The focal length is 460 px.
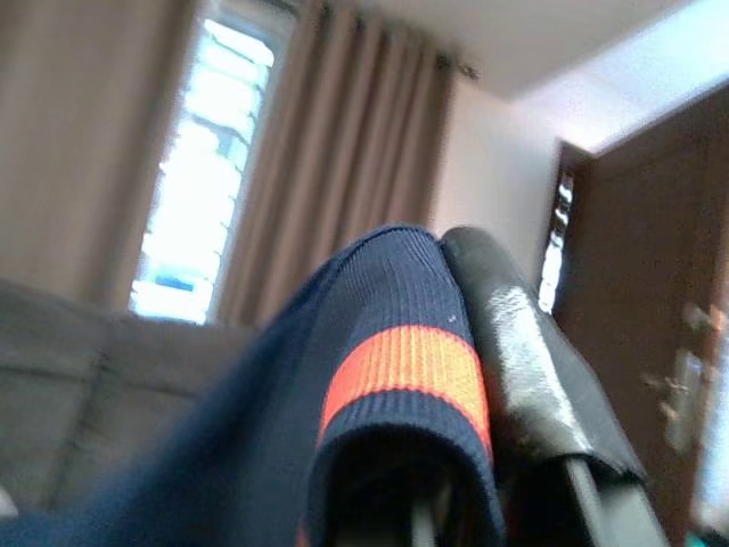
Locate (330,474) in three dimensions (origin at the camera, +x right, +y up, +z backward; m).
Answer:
(-0.005, -0.032, -0.071)

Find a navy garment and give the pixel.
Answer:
(387, 375)

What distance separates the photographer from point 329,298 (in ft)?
0.326

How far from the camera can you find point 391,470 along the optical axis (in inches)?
2.72

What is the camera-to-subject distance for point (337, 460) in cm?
7.0

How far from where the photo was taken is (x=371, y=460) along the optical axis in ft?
0.226

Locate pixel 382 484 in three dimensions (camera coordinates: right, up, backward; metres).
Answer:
(0.002, -0.033, -0.071)

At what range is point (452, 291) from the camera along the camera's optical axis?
0.071 metres

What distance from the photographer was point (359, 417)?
0.225 feet

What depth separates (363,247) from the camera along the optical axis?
96 mm

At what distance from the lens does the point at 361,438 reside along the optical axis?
0.068 metres
